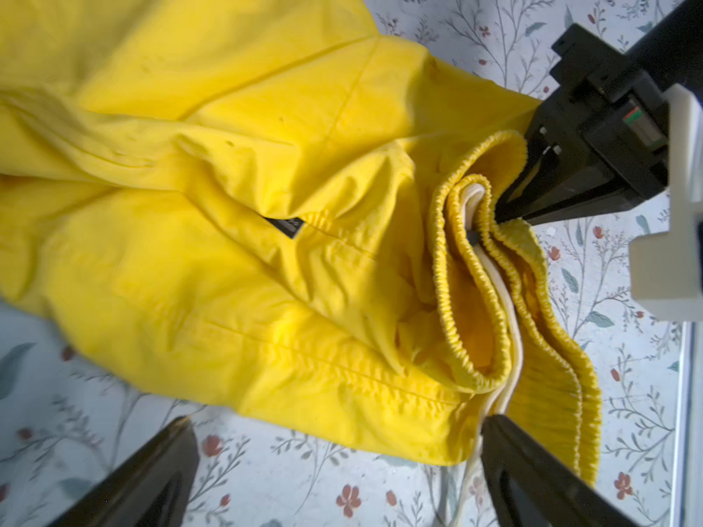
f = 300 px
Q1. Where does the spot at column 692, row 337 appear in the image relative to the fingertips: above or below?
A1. above

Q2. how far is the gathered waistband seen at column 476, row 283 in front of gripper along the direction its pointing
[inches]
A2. 3.2

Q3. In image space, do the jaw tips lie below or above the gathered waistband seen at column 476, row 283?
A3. below

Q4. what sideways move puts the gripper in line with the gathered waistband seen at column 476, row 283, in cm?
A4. right: 7.9

